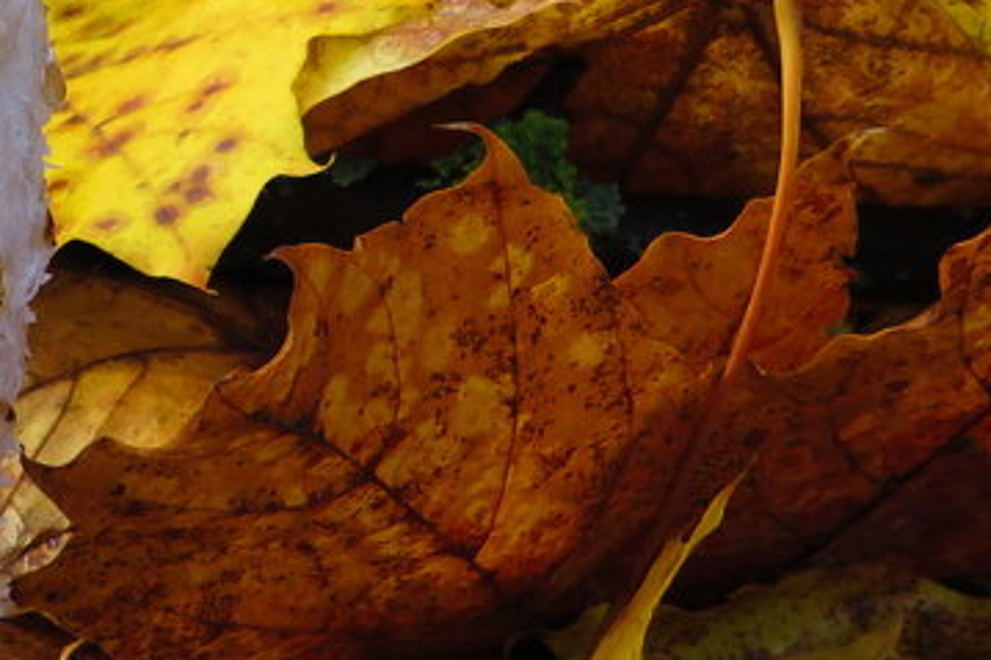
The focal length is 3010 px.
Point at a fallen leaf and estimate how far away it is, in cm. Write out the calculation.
Position in the image: (426, 445)
Opposite edges: (84, 633), (843, 216)
Apparent size = √((843 − 84)² + (633 − 216)²) = 866 px
Physical size ≈ 8.4 cm
Distance from the camera = focal length × physical size ÷ apparent size = 3010 × 8.4 ÷ 866 = 29.2 cm
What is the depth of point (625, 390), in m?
0.29
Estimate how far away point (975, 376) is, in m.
0.30
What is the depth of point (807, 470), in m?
0.31
